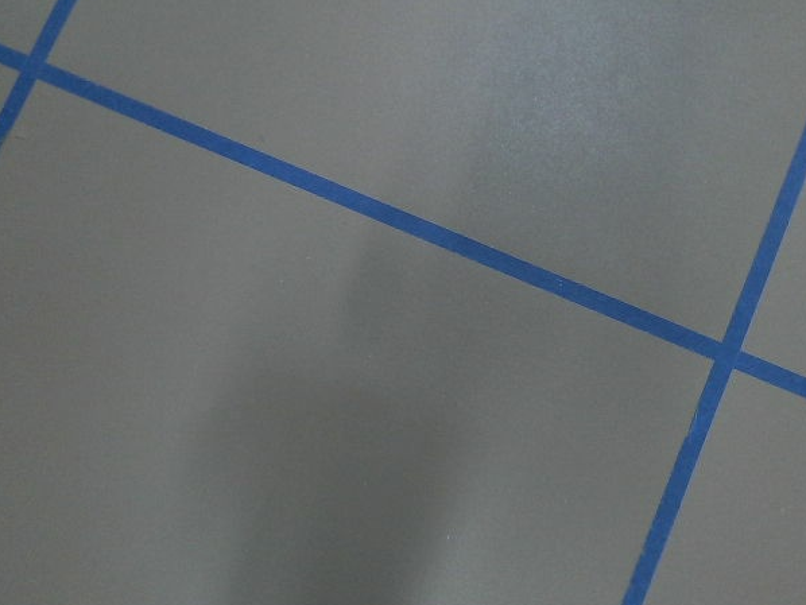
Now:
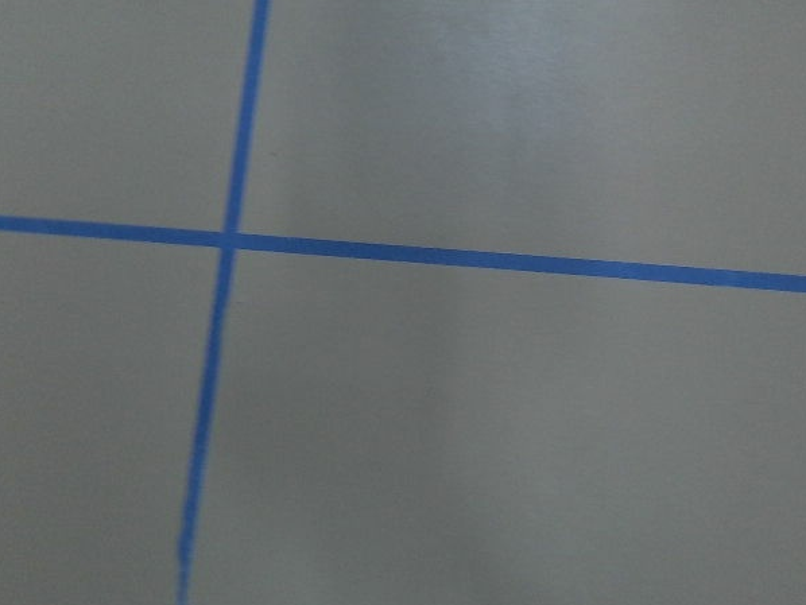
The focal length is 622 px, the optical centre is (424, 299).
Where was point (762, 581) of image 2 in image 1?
out of view
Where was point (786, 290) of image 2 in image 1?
[775, 386]
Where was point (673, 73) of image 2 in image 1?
[708, 106]
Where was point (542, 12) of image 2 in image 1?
[580, 0]
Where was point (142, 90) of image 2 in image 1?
out of view
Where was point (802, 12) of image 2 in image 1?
out of view
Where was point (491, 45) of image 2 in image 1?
[513, 19]
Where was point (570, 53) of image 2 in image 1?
[599, 52]
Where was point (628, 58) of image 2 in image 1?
[663, 76]
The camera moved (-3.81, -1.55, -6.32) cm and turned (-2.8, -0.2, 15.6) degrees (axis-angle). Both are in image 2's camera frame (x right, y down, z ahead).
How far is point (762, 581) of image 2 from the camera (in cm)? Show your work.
Match in image 1: out of view, so can't triangulate
Estimated depth ~ 38.2 cm
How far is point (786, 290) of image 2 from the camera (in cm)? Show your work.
Match in image 1: (775, 386)
Lens distortion: small
Corrected for the turn = (775, 386) rotated by (2.8, 0.2, -15.6) degrees = (784, 258)
Disparity in y = 258 - 290 = -32 px
Pixels from centre = 258 - 299 = -41 px
Depth = (focal length * move down - pixels from centre * move ahead) / disparity = (622 * (-1.55) - (-41) * (-6.32)) / (-32) = (-964.1 - 259.12) / (-32) = -1223.22 / (-32) = 38.2 cm
